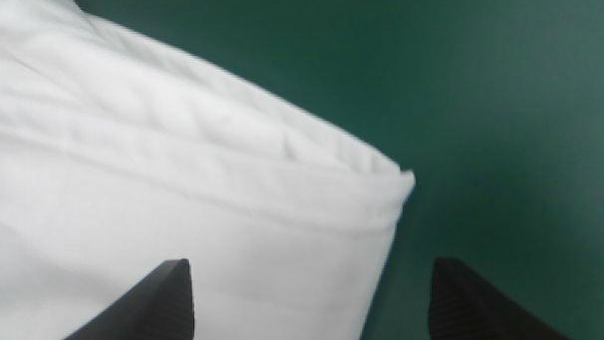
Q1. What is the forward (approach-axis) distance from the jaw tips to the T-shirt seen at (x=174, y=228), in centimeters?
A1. 10.6cm along the approach axis.

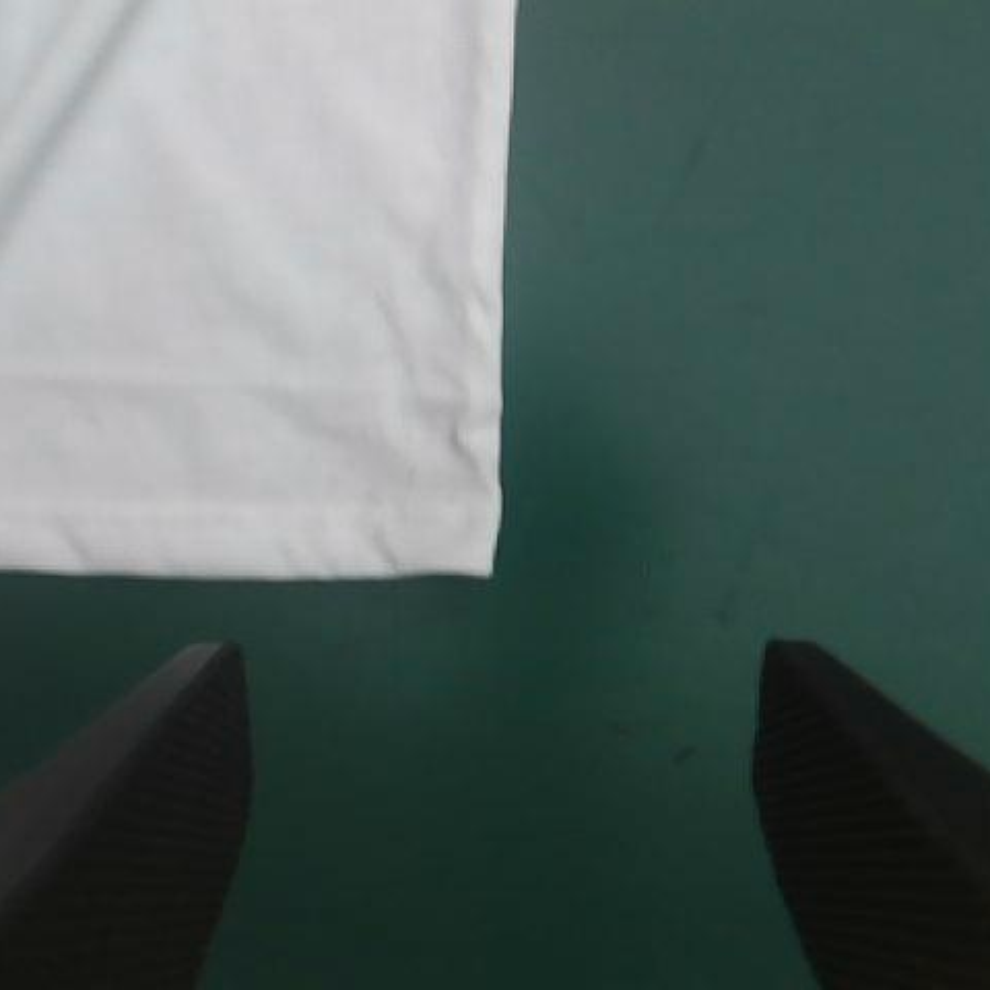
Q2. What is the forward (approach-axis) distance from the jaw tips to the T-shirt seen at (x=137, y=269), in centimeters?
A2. 18.0cm along the approach axis.

